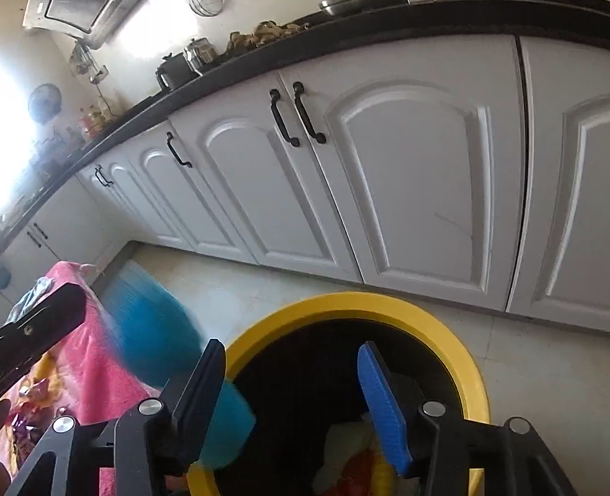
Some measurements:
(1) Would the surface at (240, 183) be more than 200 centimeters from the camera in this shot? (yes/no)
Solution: no
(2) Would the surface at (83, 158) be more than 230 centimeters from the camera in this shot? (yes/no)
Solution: no
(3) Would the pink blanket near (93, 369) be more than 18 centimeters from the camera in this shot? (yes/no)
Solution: yes
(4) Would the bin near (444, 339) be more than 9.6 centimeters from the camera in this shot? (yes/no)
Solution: yes
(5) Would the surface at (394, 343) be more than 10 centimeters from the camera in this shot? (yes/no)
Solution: yes
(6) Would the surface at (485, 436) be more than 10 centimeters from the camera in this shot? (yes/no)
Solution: no
